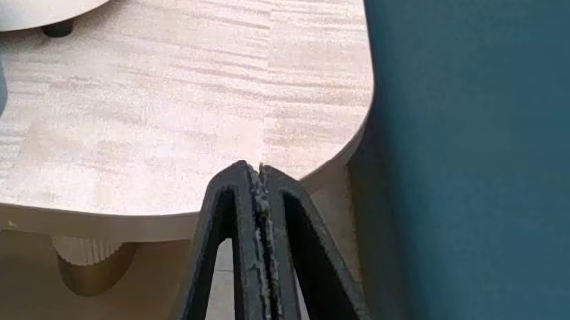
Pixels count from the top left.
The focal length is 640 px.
Distance of the point at (353,34) from camera < 840 millimeters? Write 1 for yes and 0 for no. Answer: 1
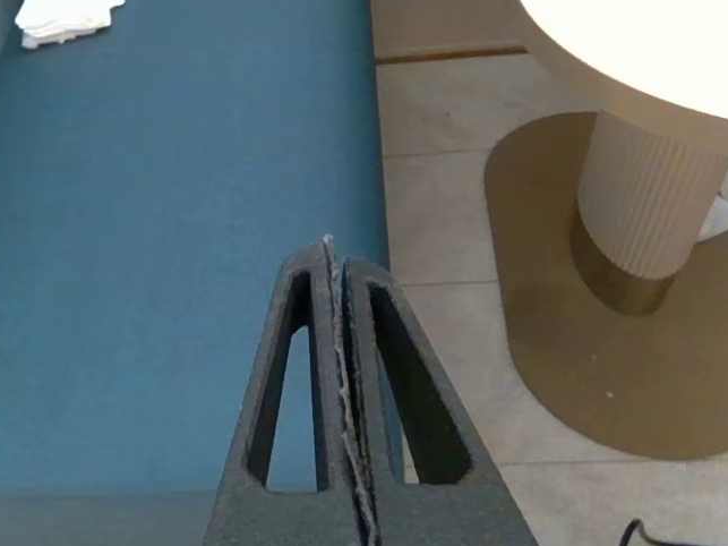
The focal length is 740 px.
Distance of the point at (718,393) from camera < 2000 millimeters? Write 1 for yes and 0 for no. Answer: 1
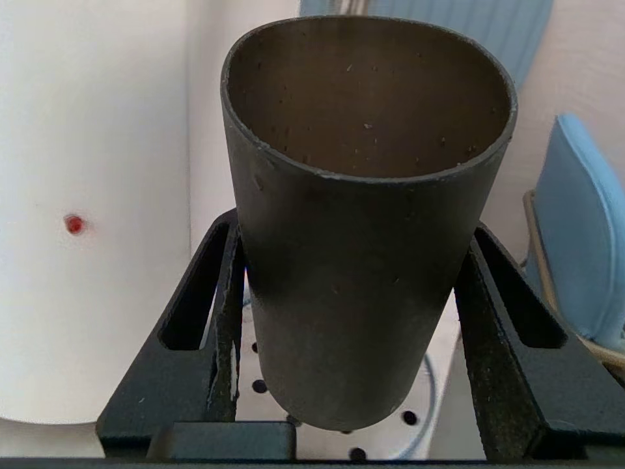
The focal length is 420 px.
Distance of the point at (89,301) from camera < 100 millimeters? Write 1 for yes and 0 for no. Answer: 0
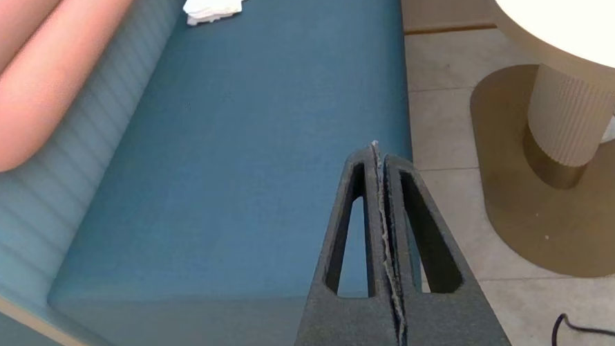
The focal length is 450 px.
Distance of the point at (490,92) from camera < 700 millimeters? Write 1 for yes and 0 for no. Answer: 0
